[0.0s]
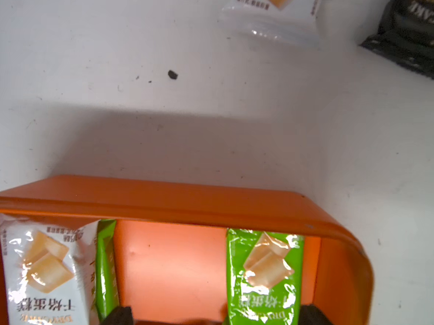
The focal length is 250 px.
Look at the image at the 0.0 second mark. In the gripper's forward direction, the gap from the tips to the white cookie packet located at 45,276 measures 33 millimetres.
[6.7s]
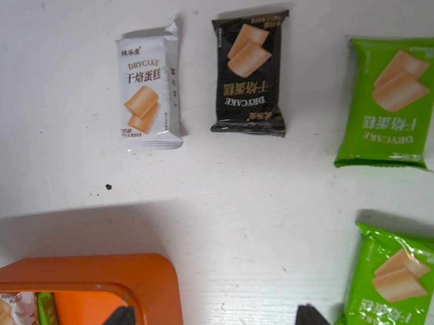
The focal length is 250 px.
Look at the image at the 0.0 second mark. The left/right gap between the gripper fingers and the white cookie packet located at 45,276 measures 90 millimetres to the left.
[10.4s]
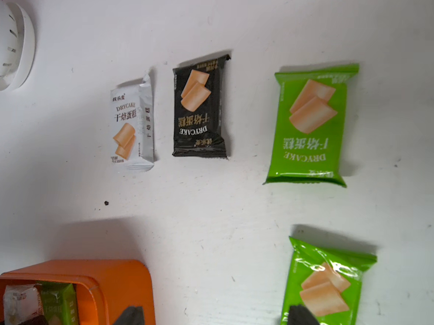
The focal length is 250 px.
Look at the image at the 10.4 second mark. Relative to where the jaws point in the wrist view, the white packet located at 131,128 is 20 millimetres up.
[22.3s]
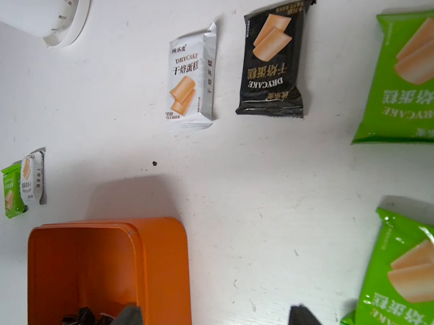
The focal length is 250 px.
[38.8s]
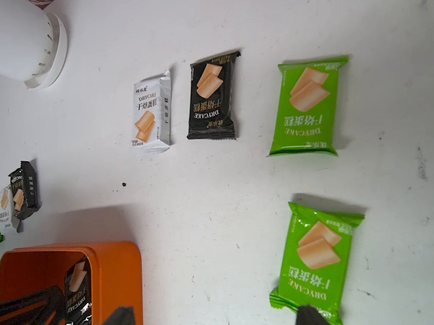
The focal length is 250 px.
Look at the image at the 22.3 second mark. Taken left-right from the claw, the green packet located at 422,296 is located 112 millimetres to the right.
